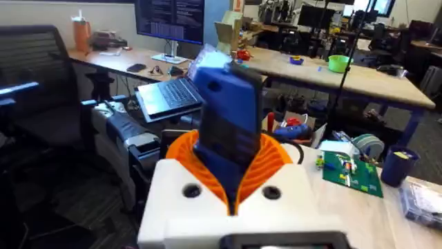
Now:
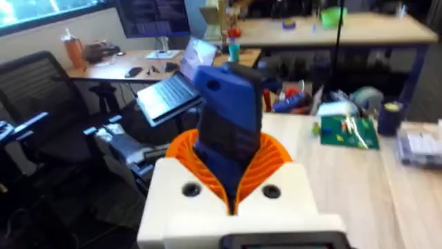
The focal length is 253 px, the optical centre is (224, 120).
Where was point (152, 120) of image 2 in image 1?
[148, 116]
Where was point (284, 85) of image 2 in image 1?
[287, 114]
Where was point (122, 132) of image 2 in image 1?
[124, 112]
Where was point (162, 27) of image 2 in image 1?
[176, 31]
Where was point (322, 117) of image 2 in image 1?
[324, 152]
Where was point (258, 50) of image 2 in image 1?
[264, 76]
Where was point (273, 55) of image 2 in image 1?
[273, 87]
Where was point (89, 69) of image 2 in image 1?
[91, 55]
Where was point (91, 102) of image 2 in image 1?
[84, 89]
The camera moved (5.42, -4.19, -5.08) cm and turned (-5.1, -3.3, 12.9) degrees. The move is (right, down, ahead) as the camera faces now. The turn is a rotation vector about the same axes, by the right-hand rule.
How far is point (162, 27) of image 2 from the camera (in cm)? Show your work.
Same point in image 1: (176, 31)
Lens distortion: small
With the camera's turn undone = (176, 31) rotated by (5.1, 3.3, -12.9) degrees = (168, 18)
Disparity in y = 18 - 27 = -9 px, too small to triangulate
Estimated depth: about 188.1 cm
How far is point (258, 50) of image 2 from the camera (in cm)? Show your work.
Same point in image 1: (264, 76)
Lens distortion: small
With the camera's turn undone = (264, 76) rotated by (5.1, 3.3, -12.9) degrees = (266, 42)
Disparity in x = 266 - 258 = 8 px, too small to triangulate
Estimated depth: about 197.6 cm
